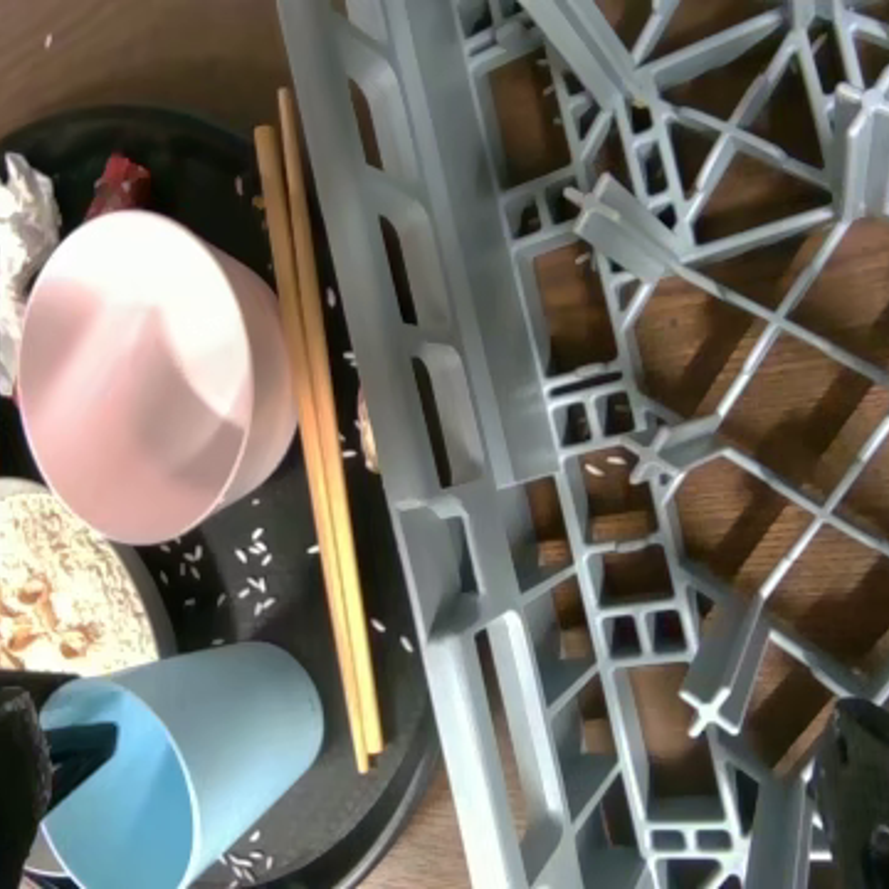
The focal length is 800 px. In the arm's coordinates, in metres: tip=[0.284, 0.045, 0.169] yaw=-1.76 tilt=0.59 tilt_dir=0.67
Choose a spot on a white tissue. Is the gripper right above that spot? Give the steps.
White tissue: at (8, 211)
Spot straight below the gripper: (668, 533)
Offset right in the picture ≈ -0.281 m
Offset up in the picture ≈ 0.121 m
Picture right, in the arm's axes = (cos(yaw), sin(yaw)) = (cos(-1.76), sin(-1.76)) = (-0.188, -0.982)
Picture up, in the arm's axes = (-sin(yaw), cos(yaw)) = (0.982, -0.188)
Move = offset right × picture right + offset up × picture up = -0.281 × (-0.188, -0.982) + 0.121 × (0.982, -0.188) = (0.172, 0.253) m
New position = tip + move = (0.284, 0.045) + (0.172, 0.253) = (0.456, 0.298) m
Distance to move = √(0.172² + 0.253²) = 0.306 m
Lined up (within 0.02 m)? 0.306 ≥ 0.02, so no
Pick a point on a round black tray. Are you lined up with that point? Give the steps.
Round black tray: at (324, 835)
Spot straight below the gripper: (668, 533)
Offset right in the picture ≈ -0.136 m
Offset up in the picture ≈ -0.138 m
Picture right, in the arm's axes = (cos(yaw), sin(yaw)) = (cos(-1.76), sin(-1.76)) = (-0.188, -0.982)
Picture up, in the arm's axes = (-sin(yaw), cos(yaw)) = (0.982, -0.188)
Move = offset right × picture right + offset up × picture up = -0.136 × (-0.188, -0.982) + (-0.138) × (0.982, -0.188) = (-0.110, 0.159) m
New position = tip + move = (0.284, 0.045) + (-0.110, 0.159) = (0.174, 0.204) m
Distance to move = √((-0.110)² + 0.159²) = 0.193 m
Lined up (within 0.02 m)? 0.193 ≥ 0.02, so no
